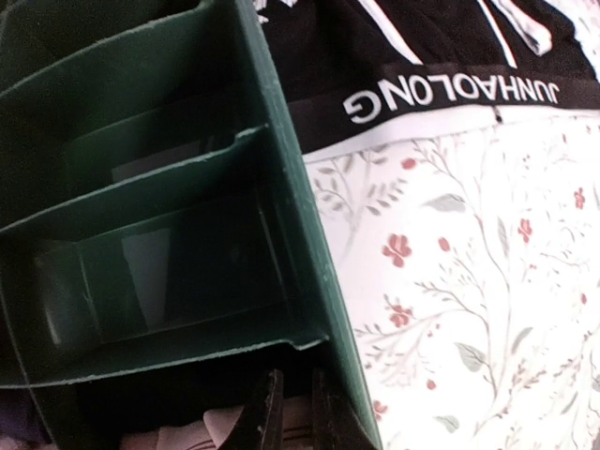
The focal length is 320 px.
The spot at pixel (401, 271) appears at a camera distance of 16.4 cm.
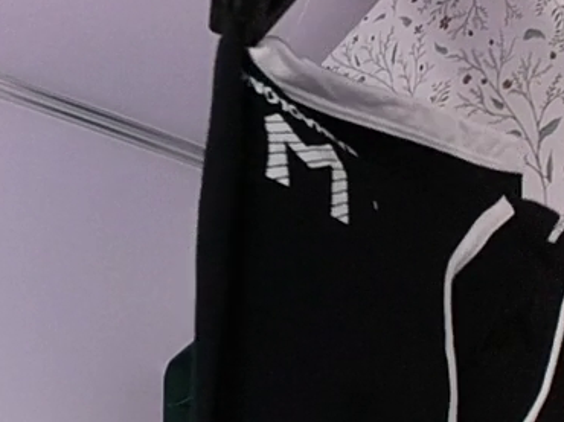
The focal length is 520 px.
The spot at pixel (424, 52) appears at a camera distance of 60.0 cm.
